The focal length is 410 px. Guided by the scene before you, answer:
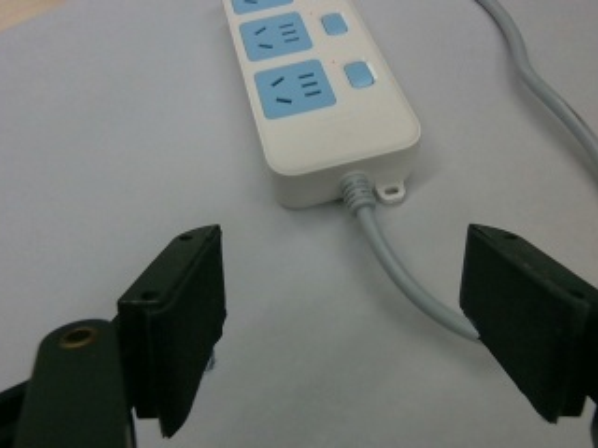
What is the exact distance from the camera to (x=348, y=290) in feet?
0.574

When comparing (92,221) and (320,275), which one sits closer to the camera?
(320,275)

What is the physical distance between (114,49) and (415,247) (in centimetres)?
23.3

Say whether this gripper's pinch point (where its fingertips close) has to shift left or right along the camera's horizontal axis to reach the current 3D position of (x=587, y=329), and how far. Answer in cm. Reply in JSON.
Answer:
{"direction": "right", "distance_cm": 3.5}

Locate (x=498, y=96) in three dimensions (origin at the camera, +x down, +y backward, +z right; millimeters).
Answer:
(-72, -225, 113)

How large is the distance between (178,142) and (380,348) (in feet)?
0.494

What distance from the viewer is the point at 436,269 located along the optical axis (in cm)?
17.7

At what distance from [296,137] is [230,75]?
9.5cm

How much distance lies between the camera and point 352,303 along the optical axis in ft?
0.565

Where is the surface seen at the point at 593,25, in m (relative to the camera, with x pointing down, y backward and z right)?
(-0.129, -0.255, 0.191)

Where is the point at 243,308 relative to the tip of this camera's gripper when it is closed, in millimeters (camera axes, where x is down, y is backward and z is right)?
(29, -61, -37)

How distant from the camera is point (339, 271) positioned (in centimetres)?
18.0

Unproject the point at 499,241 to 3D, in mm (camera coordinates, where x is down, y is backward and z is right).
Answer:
(4, -88, 44)

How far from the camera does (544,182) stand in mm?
195

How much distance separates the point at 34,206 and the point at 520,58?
281 mm

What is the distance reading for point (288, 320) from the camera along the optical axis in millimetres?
171

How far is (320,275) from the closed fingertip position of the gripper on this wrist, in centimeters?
6.8

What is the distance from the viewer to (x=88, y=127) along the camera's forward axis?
0.776 ft

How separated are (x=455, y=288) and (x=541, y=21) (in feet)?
0.671

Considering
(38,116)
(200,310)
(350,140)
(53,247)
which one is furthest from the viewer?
(38,116)

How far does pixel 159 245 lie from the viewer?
0.634ft

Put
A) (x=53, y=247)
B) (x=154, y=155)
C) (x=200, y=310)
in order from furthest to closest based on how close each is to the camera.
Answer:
(x=154, y=155), (x=53, y=247), (x=200, y=310)

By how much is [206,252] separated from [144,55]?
0.227m

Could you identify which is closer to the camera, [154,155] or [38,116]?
[154,155]

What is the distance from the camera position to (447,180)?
7.88 inches

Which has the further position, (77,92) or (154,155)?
(77,92)

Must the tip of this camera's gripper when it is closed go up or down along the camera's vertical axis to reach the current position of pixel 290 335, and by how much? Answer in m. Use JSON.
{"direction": "down", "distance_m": 0.038}
